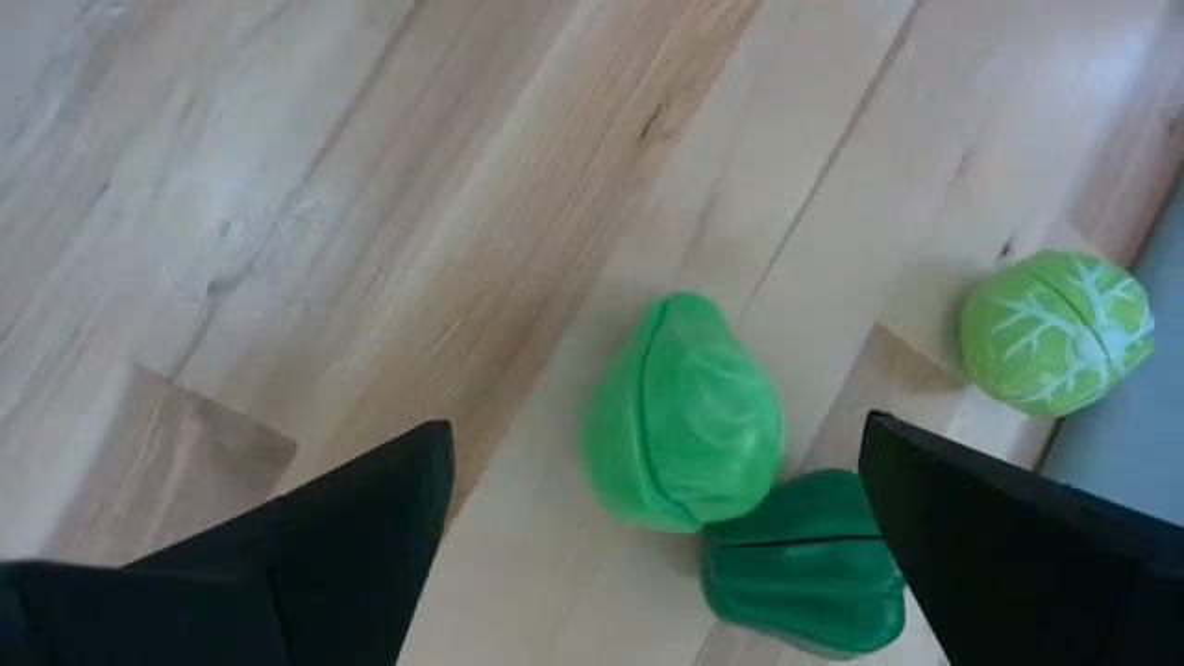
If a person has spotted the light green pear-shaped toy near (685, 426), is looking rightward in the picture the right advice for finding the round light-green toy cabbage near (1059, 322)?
yes
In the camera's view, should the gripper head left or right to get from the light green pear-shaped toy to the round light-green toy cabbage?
right
